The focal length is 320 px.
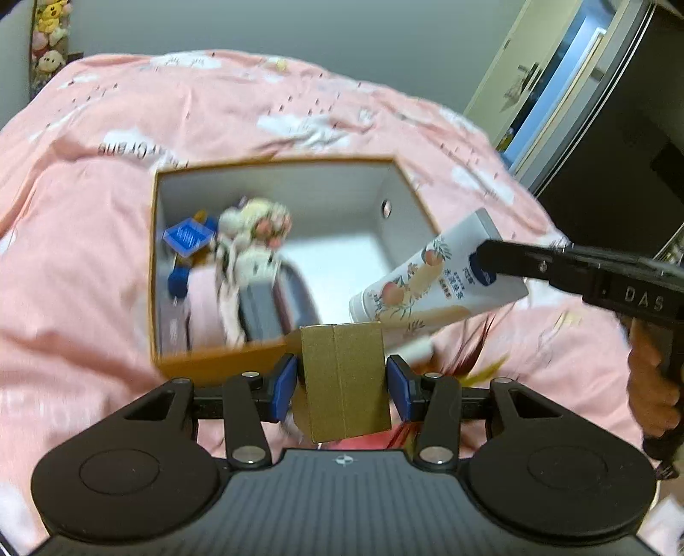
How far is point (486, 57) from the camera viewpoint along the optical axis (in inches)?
66.63

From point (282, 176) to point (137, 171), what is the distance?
0.206m

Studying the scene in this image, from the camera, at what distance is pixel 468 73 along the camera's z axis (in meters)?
1.792

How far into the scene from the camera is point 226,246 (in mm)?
316

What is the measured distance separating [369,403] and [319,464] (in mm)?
73

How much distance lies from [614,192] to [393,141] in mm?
1500

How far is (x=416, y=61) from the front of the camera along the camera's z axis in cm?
168.1

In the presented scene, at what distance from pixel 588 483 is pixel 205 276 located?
254 millimetres

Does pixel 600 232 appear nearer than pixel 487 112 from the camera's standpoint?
Yes

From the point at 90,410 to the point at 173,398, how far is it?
0.489 ft

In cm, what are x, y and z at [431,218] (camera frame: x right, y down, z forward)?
(9.2, -7.8, 34.6)

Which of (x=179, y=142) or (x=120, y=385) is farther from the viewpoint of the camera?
(x=179, y=142)

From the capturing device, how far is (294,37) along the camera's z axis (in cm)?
138.9

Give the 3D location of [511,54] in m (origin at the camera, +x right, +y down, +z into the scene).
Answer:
(1.075, -1.535, 1.495)

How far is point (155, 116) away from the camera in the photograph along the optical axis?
414 mm

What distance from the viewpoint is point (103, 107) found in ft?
1.138

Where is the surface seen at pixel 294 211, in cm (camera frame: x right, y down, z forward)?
(-7.0, -10.1, 41.2)

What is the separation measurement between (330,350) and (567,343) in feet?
0.948

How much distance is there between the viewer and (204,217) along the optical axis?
0.324 m

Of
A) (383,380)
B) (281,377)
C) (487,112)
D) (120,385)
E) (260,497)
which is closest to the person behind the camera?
(260,497)

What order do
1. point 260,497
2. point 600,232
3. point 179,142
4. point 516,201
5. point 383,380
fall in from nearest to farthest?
1. point 260,497
2. point 383,380
3. point 179,142
4. point 516,201
5. point 600,232

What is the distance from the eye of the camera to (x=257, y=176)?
338 millimetres
